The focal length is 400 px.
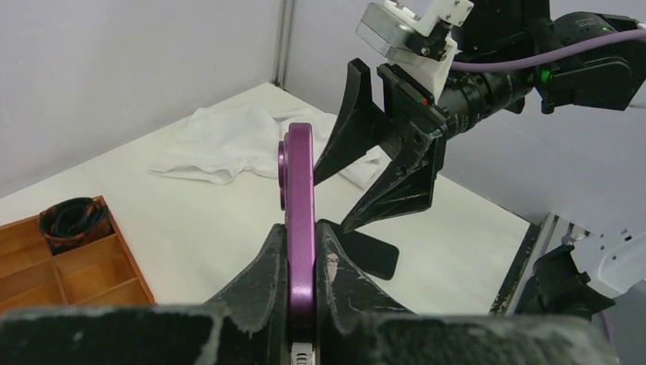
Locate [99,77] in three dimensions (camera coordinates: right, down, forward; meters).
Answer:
(-0.385, -0.181, 0.669)

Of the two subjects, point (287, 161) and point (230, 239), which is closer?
point (287, 161)

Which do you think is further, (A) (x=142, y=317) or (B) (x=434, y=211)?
(B) (x=434, y=211)

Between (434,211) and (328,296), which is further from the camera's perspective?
(434,211)

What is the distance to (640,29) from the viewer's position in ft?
0.987

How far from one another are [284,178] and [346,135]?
0.235 metres

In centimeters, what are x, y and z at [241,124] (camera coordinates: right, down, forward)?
(-17.0, -12.1, 82.4)

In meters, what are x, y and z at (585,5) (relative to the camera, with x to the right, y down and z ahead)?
(0.421, -0.283, 0.647)

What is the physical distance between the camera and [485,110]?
0.335 meters

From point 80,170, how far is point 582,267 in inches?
30.89

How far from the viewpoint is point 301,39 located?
0.996 m

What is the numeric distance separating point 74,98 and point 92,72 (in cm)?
5.4

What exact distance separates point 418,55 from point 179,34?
628mm

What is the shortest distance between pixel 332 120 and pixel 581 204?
1.687 feet

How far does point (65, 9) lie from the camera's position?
1.879ft

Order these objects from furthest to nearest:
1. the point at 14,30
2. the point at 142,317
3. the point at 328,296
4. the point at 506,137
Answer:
the point at 506,137, the point at 14,30, the point at 328,296, the point at 142,317

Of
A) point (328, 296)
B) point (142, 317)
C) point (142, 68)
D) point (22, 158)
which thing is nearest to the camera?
point (142, 317)

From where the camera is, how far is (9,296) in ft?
1.621

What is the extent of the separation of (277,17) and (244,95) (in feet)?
0.676

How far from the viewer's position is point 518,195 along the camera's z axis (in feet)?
2.797

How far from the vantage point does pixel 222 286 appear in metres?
0.570

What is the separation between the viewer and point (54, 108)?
0.631 m

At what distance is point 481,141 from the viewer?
845mm
